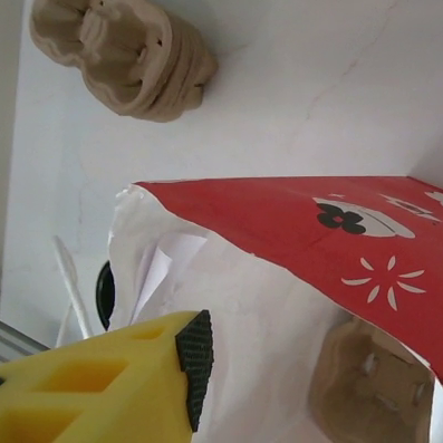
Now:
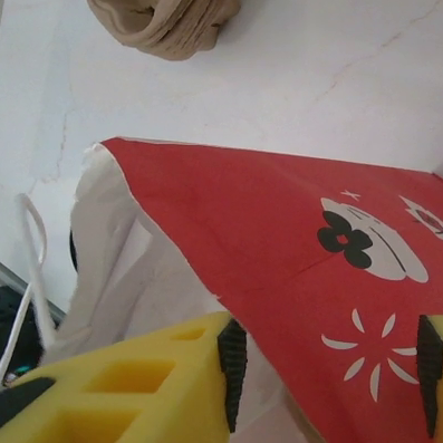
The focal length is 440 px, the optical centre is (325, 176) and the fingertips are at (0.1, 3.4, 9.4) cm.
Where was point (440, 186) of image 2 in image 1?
[415, 185]
